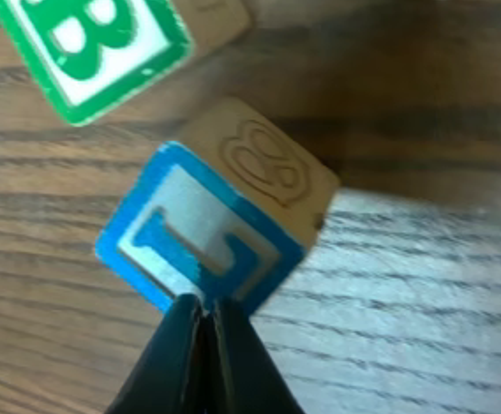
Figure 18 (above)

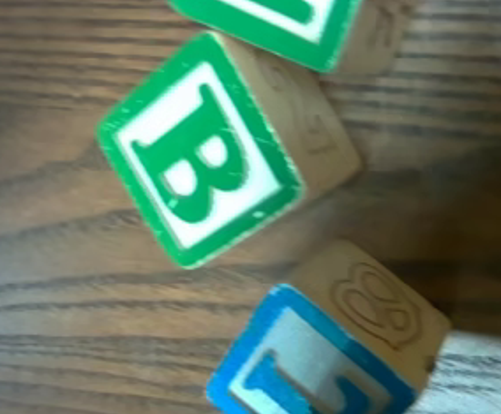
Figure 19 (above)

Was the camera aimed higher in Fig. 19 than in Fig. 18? Yes.
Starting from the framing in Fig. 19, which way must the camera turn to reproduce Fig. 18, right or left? Right.
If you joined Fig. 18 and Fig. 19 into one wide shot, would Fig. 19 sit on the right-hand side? No.
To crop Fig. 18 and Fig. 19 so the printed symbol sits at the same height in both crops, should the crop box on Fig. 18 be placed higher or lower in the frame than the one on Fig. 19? Higher.
